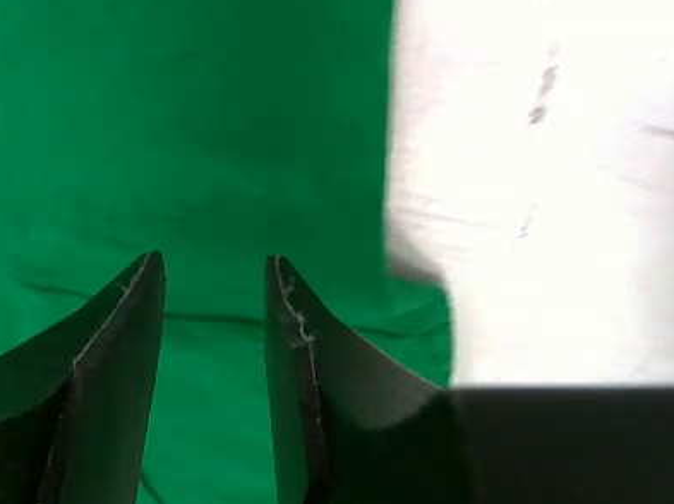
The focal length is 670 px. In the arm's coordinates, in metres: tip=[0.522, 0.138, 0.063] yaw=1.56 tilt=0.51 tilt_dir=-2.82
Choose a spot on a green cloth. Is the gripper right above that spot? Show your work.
Green cloth: pixel (74, 18)
Where the gripper would land: (246, 195)
Error right in the image ≈ -0.046 m
Error up in the image ≈ 0.048 m
Image right, in the arm's axes = (cos(yaw), sin(yaw)) = (cos(1.56), sin(1.56)) = (0.011, 1.000)
Image up, in the arm's axes = (-sin(yaw), cos(yaw)) = (-1.000, 0.011)
Move = error right × image right + error up × image up = -0.046 × (0.011, 1.000) + 0.048 × (-1.000, 0.011) = (-0.049, -0.045) m
Target = tip + move = (0.522, 0.138) + (-0.049, -0.045) = (0.473, 0.093) m
Distance to move = √((-0.049)² + (-0.045)²) = 0.067 m
Lined up (within 0.02 m)? 0.067 ≥ 0.02, so no
